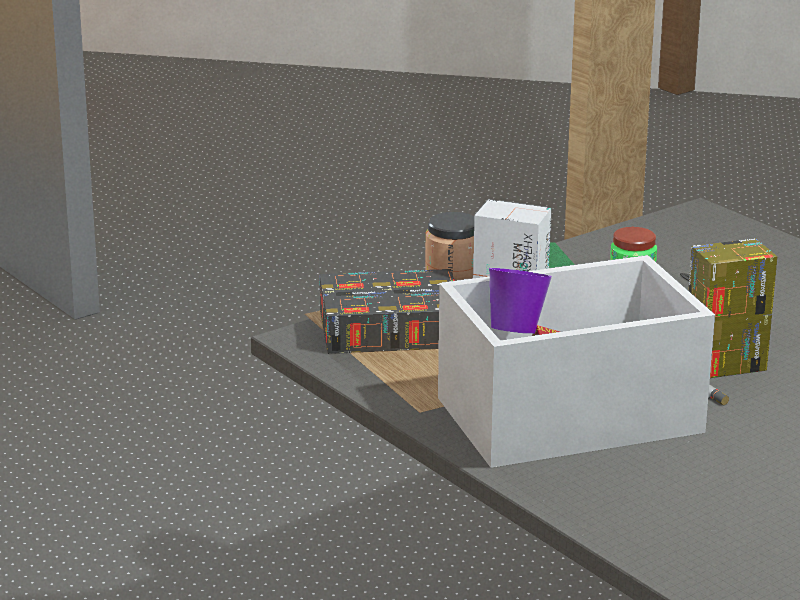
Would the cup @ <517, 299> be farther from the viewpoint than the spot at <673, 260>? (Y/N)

N

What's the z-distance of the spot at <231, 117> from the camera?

roughly 19.1 ft

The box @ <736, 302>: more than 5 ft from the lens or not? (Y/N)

Y

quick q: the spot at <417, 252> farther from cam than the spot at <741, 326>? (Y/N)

Y

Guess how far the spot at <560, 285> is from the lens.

roughly 8.6 ft

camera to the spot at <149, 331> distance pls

roughly 14.7 ft

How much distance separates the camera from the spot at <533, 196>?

roughly 17.2 ft

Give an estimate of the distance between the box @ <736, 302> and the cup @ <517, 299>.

roughly 1.1 ft

